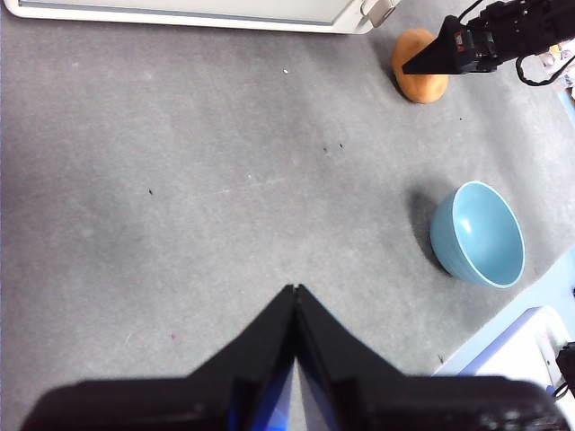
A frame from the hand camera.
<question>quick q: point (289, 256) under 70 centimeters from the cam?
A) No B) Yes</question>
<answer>B) Yes</answer>
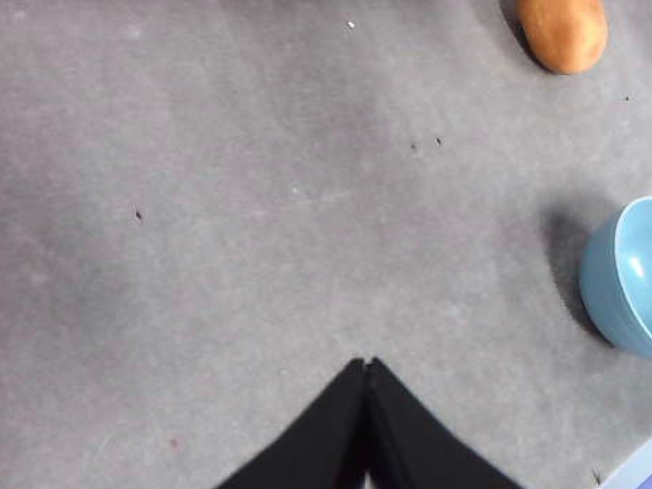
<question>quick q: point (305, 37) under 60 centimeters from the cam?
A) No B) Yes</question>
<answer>B) Yes</answer>
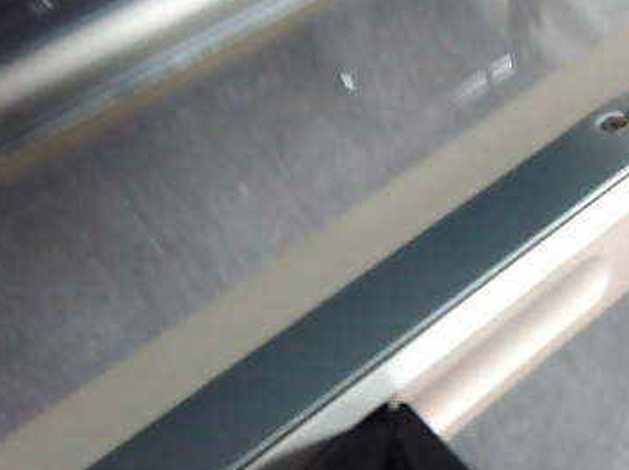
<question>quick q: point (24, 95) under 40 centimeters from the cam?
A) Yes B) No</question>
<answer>A) Yes</answer>
